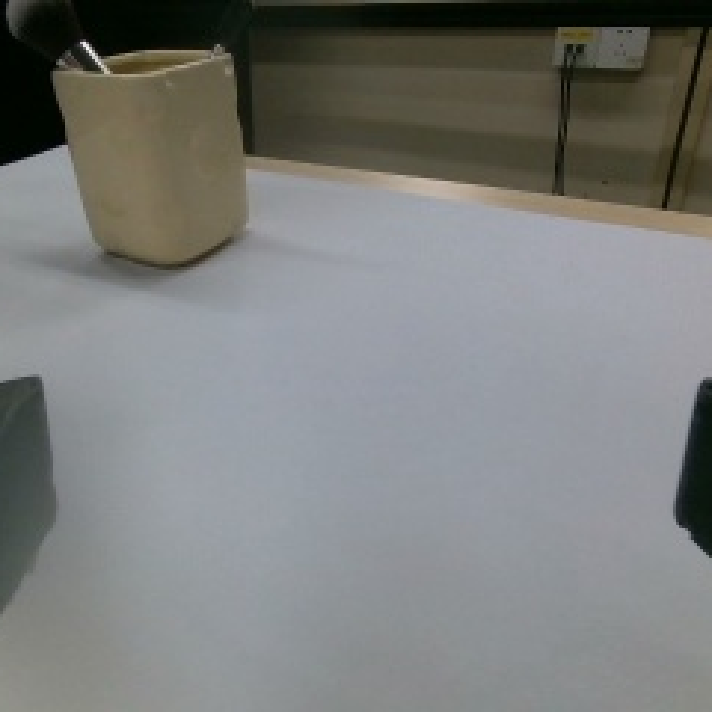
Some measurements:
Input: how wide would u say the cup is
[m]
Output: 0.098 meters wide.
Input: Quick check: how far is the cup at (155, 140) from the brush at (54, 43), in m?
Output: It's about 0.081 meters.
